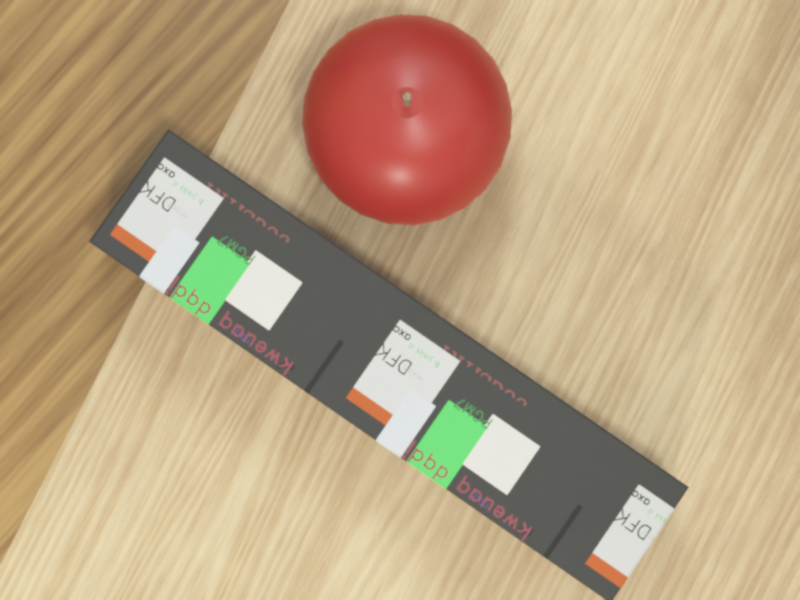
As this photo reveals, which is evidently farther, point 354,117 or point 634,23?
point 634,23

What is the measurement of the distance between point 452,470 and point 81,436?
0.431 ft

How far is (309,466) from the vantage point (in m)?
0.638

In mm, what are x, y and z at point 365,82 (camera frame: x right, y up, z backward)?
(-11, 68, -586)

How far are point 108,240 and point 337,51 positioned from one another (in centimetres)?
9.5

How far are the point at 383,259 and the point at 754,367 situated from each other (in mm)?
132

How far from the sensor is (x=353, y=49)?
59.4 cm

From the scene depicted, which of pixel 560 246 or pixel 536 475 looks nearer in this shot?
pixel 536 475

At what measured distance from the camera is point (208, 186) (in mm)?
606

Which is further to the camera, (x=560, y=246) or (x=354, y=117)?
(x=560, y=246)

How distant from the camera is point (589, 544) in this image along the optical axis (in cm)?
59.7

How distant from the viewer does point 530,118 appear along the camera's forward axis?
647 mm

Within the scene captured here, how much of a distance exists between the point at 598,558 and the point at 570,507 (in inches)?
0.72

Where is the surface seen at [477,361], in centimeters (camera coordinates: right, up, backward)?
(2.5, -2.0, -60.2)

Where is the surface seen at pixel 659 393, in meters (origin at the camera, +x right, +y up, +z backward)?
(0.088, -0.032, -0.639)

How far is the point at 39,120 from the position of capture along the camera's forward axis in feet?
2.124

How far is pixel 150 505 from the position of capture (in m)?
0.637

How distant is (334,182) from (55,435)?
133 millimetres

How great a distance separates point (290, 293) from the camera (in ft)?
1.980

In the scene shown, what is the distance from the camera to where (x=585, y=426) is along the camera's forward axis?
0.600 metres
